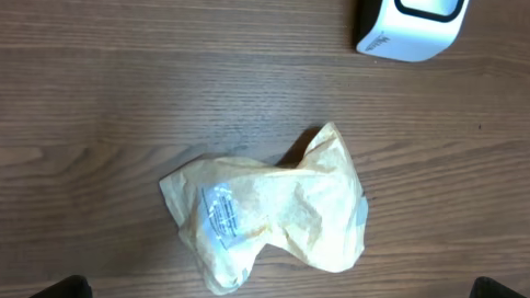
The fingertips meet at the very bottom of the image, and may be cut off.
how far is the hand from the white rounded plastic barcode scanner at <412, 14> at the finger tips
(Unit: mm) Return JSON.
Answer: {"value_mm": 321}
